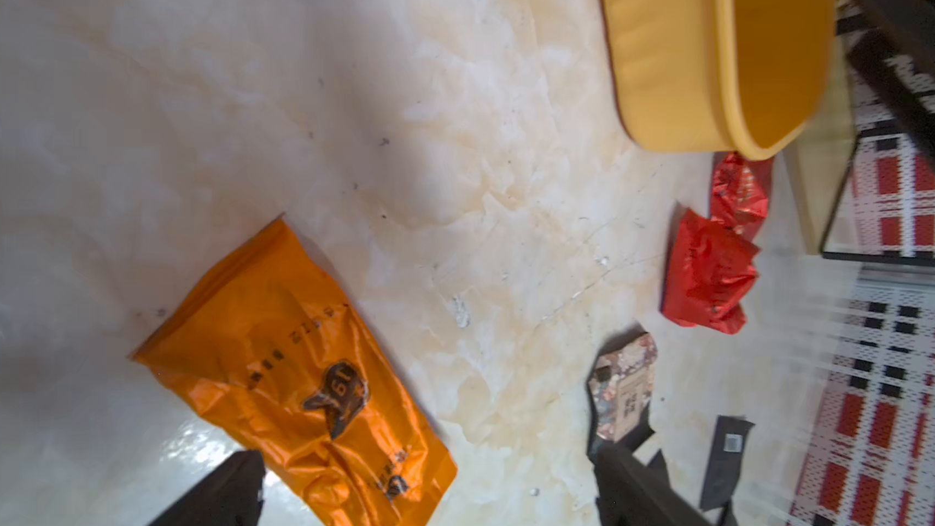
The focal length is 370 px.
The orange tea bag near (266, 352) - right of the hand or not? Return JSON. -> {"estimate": false}
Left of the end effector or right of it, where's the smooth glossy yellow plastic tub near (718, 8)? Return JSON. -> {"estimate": "right"}
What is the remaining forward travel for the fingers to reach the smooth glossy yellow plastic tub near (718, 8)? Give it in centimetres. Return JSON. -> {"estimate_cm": 13.3}
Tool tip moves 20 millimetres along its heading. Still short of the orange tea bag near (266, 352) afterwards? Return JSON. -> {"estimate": true}
